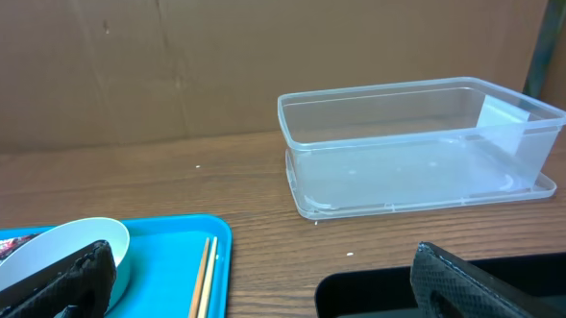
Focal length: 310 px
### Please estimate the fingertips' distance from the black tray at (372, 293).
20.9 cm.

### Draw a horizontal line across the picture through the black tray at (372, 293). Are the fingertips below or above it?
Above.

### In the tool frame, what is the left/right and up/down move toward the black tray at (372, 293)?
9.2 cm to the right, 15.0 cm down.

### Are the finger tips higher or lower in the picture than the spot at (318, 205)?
Lower.

